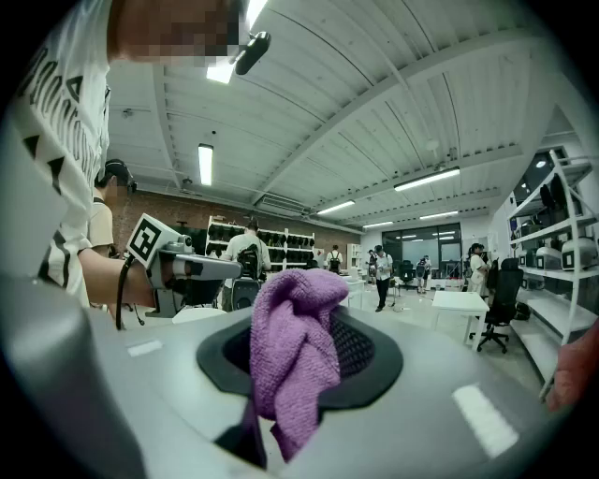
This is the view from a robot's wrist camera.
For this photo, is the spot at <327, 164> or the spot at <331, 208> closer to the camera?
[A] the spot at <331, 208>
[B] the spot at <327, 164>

[B]

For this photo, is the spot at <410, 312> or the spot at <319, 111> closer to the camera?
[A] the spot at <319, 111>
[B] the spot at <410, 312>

[A]

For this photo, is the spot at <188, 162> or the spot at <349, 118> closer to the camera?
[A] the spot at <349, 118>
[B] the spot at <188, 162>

[A]

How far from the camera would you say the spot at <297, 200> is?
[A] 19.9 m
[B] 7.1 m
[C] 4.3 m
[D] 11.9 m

[C]

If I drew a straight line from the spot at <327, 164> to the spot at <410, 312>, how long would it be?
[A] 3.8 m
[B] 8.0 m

[A]

